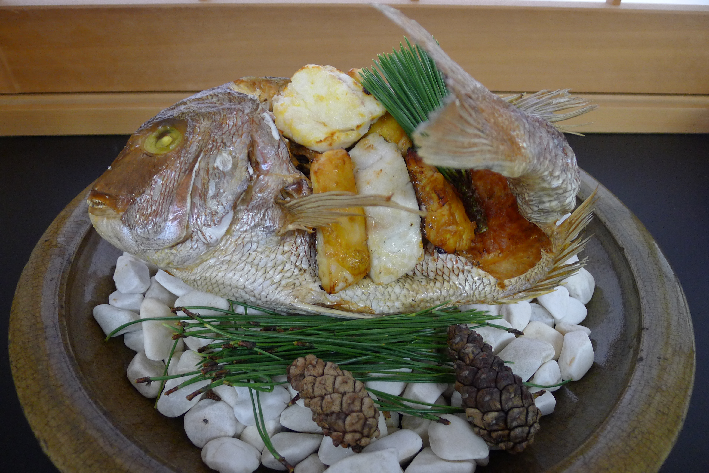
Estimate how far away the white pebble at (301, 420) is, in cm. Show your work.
Edges: (279, 418), (322, 431)
Real span ≈ 2.1 cm
Apparent span = √((322 - 279)² + (431 - 418)²) = 45 px
Focal length ≈ 470 px
Distance = focal length × real span / apparent span = 470 × 2.1 / 45 = 21.9 cm
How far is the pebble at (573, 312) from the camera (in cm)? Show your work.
Edges: (578, 300), (569, 323)
Real span ≈ 1.5 cm
Apparent span = √((578 - 569)² + (323 - 300)²) = 25 px
Distance = focal length × real span / apparent span = 470 × 1.5 / 25 = 28.2 cm
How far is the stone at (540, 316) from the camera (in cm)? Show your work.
Edges: (530, 303), (553, 327)
Real span ≈ 2.0 cm
Apparent span = √((553 - 530)² + (327 - 303)²) = 33 px
Distance = focal length × real span / apparent span = 470 × 2.0 / 33 = 28.5 cm
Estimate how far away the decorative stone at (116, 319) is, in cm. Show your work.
Edges: (93, 315), (140, 316)
Real span ≈ 2.5 cm
Apparent span = √((140 - 93)² + (316 - 315)²) = 47 px
Distance = focal length × real span / apparent span = 470 × 2.5 / 47 = 25.0 cm
